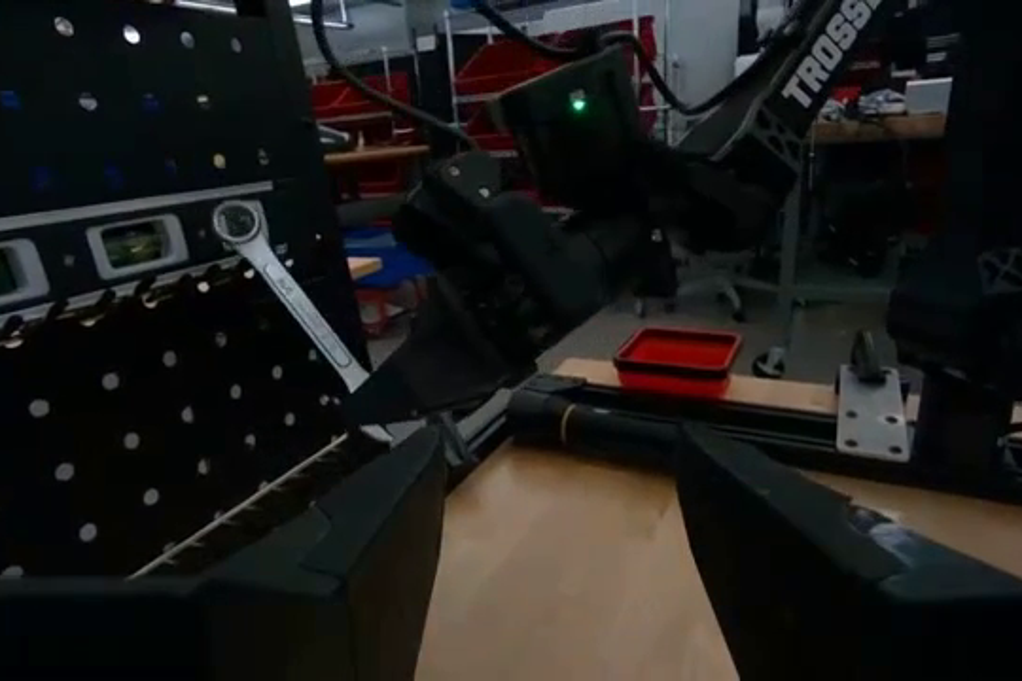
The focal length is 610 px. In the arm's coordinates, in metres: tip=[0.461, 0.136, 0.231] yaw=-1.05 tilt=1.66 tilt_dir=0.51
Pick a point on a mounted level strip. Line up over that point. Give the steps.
Mounted level strip: pixel (33, 263)
Where the gripper would land: below the image
Gap right in the image ≈ -0.201 m
Gap up in the image ≈ 0.146 m
Image right, in the arm's axes = (cos(yaw), sin(yaw)) = (cos(-1.05), sin(-1.05)) = (0.498, -0.867)
Image up, in the arm's axes = (-sin(yaw), cos(yaw)) = (0.867, 0.498)
Move = gap right × image right + gap up × image up = -0.201 × (0.498, -0.867) + 0.146 × (0.867, 0.498) = (0.026, 0.247) m
Target = tip + move = (0.461, 0.136) + (0.026, 0.247) = (0.487, 0.383) m
Length of the move = √(0.026² + 0.247²) = 0.248 m
Lined up already (within 0.02 m)? 0.248 ≥ 0.02, so no
